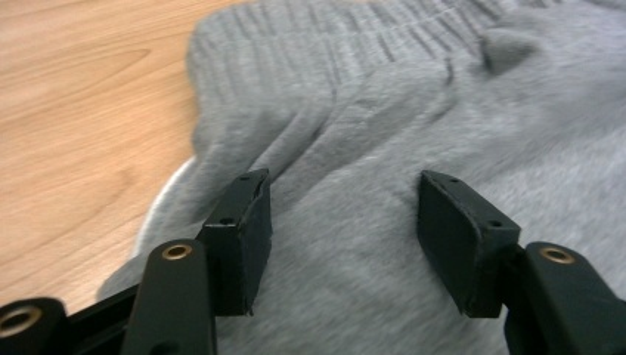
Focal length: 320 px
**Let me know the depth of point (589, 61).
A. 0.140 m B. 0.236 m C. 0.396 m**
A

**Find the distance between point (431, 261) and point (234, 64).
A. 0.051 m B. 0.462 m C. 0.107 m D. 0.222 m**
C

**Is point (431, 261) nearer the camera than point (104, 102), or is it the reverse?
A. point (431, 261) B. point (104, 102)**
A

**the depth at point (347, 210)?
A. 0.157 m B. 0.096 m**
B

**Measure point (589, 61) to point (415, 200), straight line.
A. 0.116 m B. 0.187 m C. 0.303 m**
A

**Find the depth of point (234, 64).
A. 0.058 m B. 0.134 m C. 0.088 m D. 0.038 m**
B

